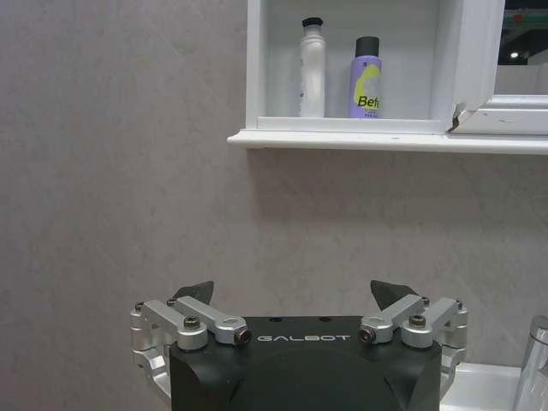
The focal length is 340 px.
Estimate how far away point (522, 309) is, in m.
0.557
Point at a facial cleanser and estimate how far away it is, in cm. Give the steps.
Location: (312, 66)
Opposite edges: (300, 71), (324, 71)
Apparent span = 324 - 300 = 24 px
True span ≈ 3.5 cm
Distance = focal length * true span / apparent span = 340 * 3.5 / 24 = 49.6 cm
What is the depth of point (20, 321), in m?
0.696
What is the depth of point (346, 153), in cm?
55.9
